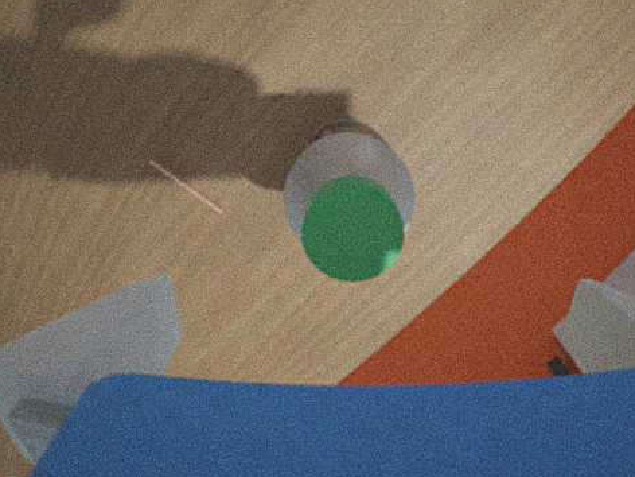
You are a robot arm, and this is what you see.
Input: How far is the driver bit at [186, 186] in front of your fingers, counting only the gripper's forward direction (centimetres)? Just the number.
Output: 14.3
Input: How far is the bottle at [350, 205] in front of your fingers, counting only the gripper's forward direction (centimetres)? Just the number.
Output: 2.9
Input: How far is pixel [307, 68] in front of your fingers, counting only the gripper's forward direction (centimetres)? Just the number.
Output: 14.7
Input: How far is pixel [335, 229] in front of your fingers, counting only the gripper's forward direction (centimetres)? Just the number.
Output: 2.8
Input: I need to point straight at the bottle at [350, 205]. How much left/right, how much up/down (centimetres)?
Output: left: 0.7 and up: 1.7
Input: gripper has to go right for the driver bit at [186, 186]? Reply YES or NO.
Output: NO
Input: Gripper aimed at pixel [335, 229], within 3 cm? Reply YES or NO.
Output: YES
Input: Do we move right or left to line up with pixel [307, 68]?
Output: left
